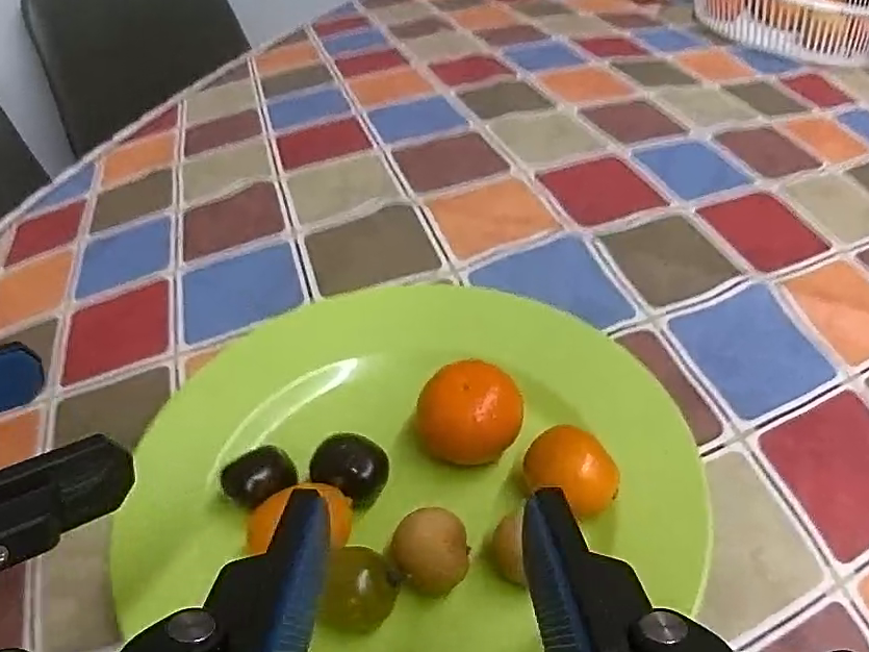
If the left and right halves of the photo were swapped, would the white basket at (794,25) end up in the right half?
A: no
B: yes
Answer: A
In a NumPy image array indexed as img[row, col] with row 0 at the top, is the row index of the brown fruit at (430,537) smaller than that of the orange at (470,411)?
A: no
B: yes
Answer: A
